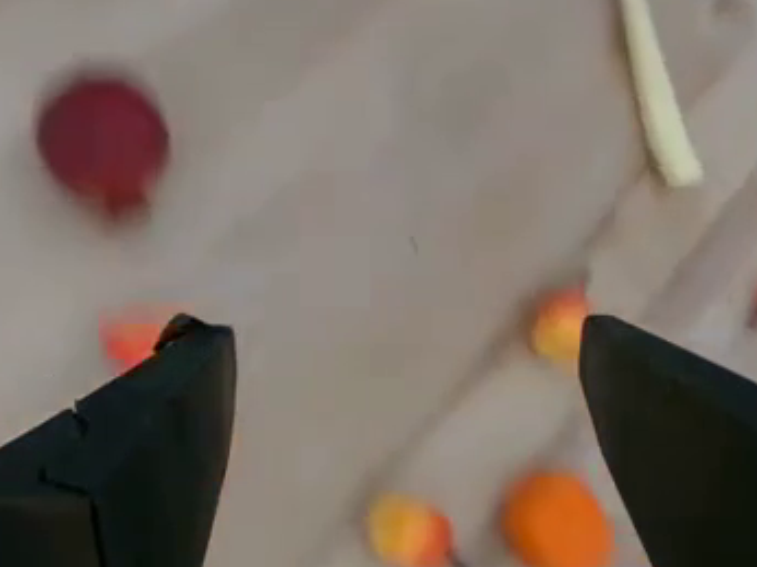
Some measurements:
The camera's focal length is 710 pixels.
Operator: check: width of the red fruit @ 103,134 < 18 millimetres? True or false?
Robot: false
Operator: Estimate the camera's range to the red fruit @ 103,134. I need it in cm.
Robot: 22.6 centimetres
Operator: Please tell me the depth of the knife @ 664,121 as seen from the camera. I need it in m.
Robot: 0.347 metres
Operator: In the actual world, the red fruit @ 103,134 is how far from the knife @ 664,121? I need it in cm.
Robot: 26.5 centimetres
